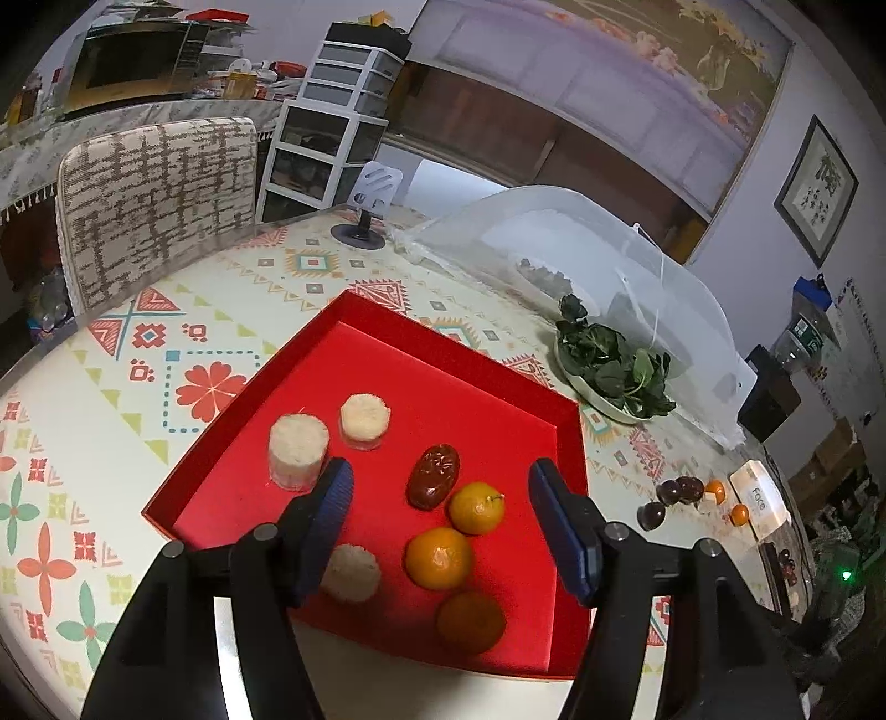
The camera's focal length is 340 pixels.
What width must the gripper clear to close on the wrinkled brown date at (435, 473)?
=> ~2.6 centimeters.
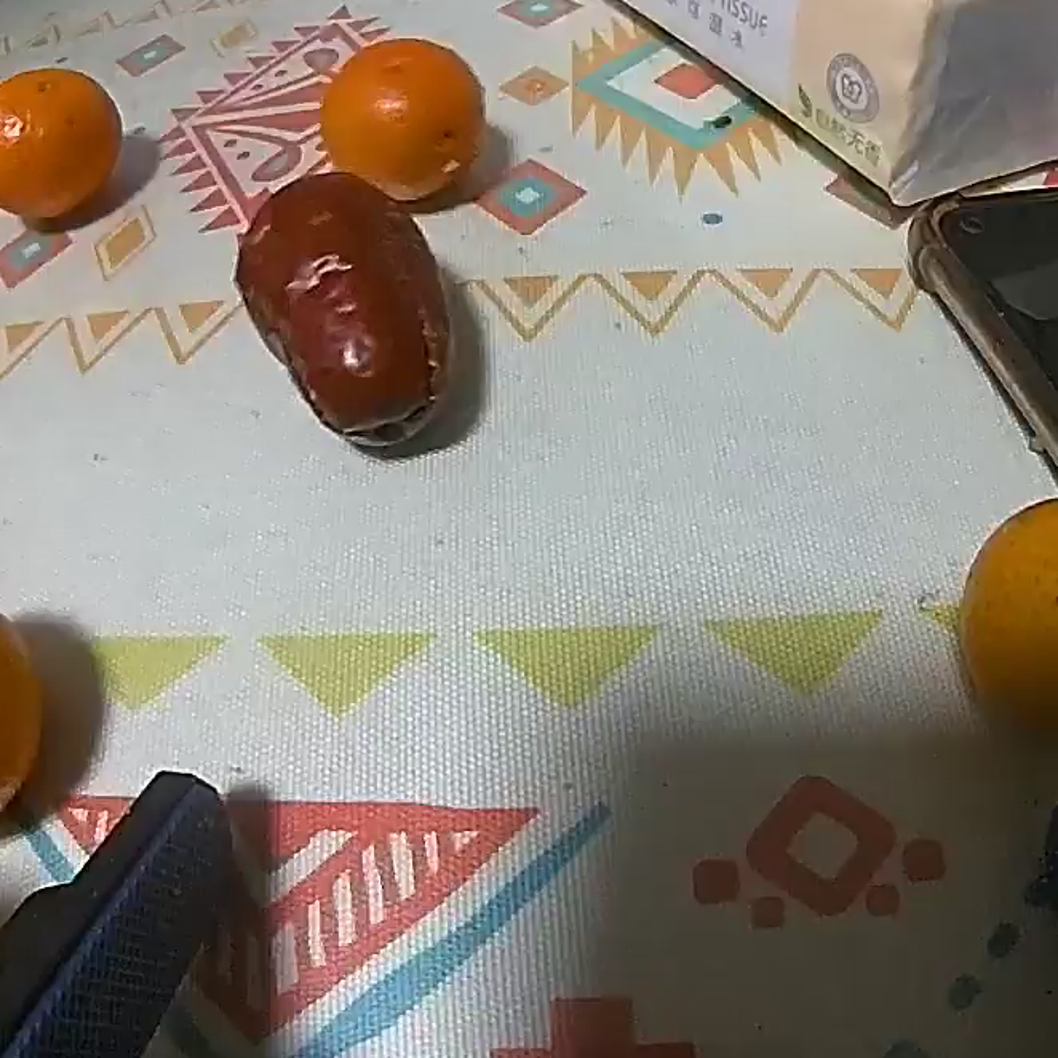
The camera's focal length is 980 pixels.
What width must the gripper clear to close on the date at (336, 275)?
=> ~2.8 centimeters.
